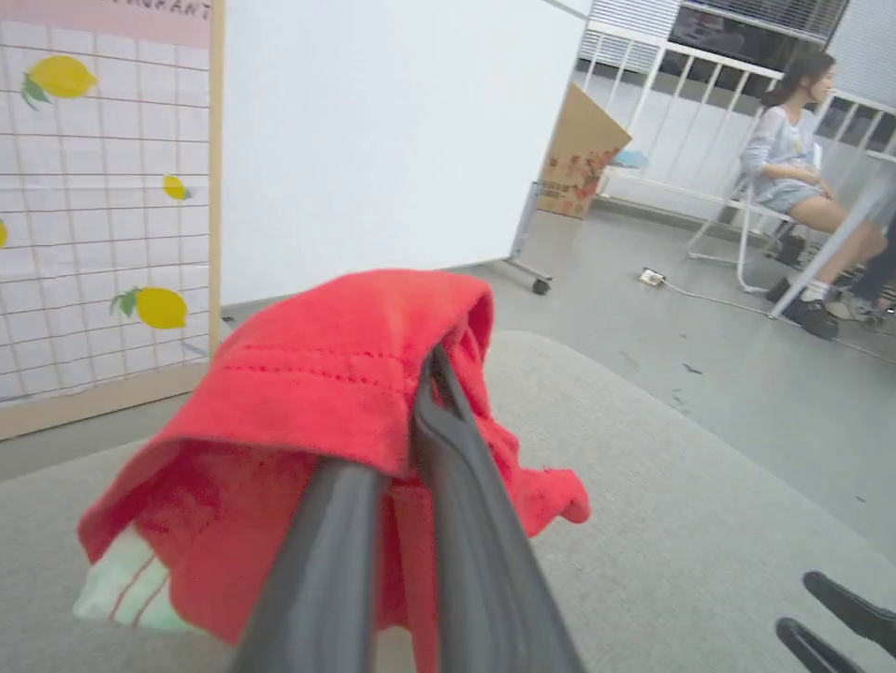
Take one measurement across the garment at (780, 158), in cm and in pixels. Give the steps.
Real span ≈ 33.5 cm
Edges: (741, 161), (813, 157)
Span in pixels = √((813 − 741)² + (161 − 157)²) = 72 px
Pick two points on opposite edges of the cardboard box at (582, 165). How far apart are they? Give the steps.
Real span ≈ 61.7 cm
Edges: (568, 214), (600, 108)
Span in pixels = √((600 − 568)² + (214 − 108)²) = 111 px
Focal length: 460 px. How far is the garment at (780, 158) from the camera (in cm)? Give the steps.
Distance from the camera = focal length × real span ÷ span in pixels = 460 × 33.5 ÷ 72 = 214.0 cm
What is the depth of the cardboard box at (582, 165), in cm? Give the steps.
Distance from the camera = focal length × real span ÷ span in pixels = 460 × 61.7 ÷ 111 = 255.7 cm
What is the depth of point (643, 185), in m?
3.32
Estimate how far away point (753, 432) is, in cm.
126.0
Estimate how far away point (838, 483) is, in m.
1.13
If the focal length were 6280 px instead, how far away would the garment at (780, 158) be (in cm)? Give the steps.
Distance from the camera = focal length × real span ÷ span in pixels = 6280 × 33.5 ÷ 72 = 2921.9 cm
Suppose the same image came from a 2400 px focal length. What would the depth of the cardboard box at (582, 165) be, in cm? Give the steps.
Distance from the camera = focal length × real span ÷ span in pixels = 2400 × 61.7 ÷ 111 = 1334.1 cm
